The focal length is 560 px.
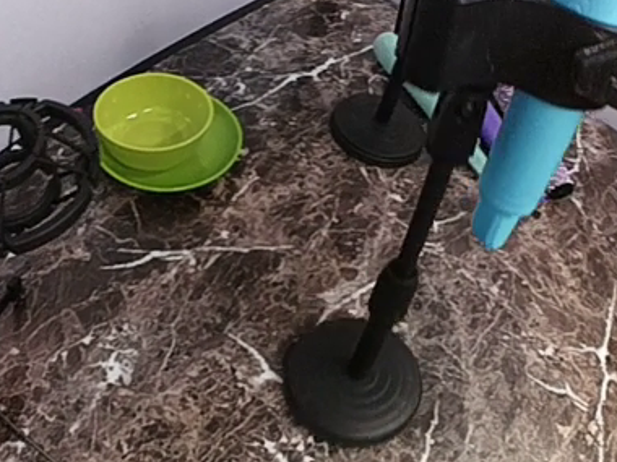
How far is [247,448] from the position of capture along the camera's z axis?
0.384 m

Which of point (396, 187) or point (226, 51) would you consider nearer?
point (396, 187)

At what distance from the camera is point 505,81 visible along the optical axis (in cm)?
20.0

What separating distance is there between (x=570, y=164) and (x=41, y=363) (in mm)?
645

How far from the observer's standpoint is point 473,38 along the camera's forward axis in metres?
0.181

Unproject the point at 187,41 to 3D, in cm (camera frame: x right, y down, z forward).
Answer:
(-15.9, -25.0, 69.5)

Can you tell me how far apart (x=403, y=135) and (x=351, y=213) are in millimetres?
127

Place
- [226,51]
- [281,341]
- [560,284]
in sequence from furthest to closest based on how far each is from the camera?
[226,51] > [560,284] > [281,341]

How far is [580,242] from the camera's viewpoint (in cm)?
58.4

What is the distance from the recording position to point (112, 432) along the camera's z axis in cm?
37.0

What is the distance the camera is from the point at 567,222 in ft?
1.967

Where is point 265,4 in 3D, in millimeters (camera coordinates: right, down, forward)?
(-62, -331, 767)

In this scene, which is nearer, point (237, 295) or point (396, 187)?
point (237, 295)

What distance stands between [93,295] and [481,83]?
355mm

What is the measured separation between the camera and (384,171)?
589 millimetres

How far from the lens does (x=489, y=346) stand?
18.78 inches

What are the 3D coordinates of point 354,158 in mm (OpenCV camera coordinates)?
(49, -78, 592)

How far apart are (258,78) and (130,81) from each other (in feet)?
0.572

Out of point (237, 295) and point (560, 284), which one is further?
point (560, 284)

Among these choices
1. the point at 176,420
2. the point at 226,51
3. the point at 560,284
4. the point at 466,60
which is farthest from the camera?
the point at 226,51

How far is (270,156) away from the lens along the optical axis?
570 mm

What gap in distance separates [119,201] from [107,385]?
7.08 inches

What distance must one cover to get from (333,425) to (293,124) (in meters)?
0.340
